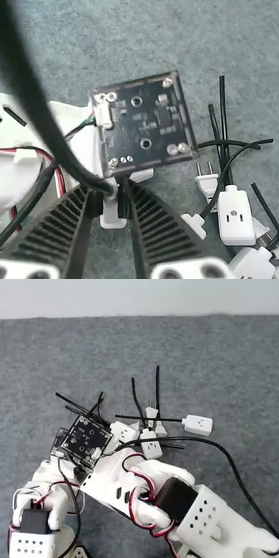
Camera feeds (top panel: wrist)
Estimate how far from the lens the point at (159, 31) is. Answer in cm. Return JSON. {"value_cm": 36.4}
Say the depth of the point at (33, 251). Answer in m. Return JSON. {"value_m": 0.079}
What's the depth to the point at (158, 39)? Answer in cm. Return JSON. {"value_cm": 35.8}
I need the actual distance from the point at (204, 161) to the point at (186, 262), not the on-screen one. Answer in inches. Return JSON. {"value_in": 9.0}
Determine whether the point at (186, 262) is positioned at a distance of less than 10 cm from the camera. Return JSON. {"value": true}
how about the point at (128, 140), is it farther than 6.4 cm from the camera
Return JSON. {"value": true}
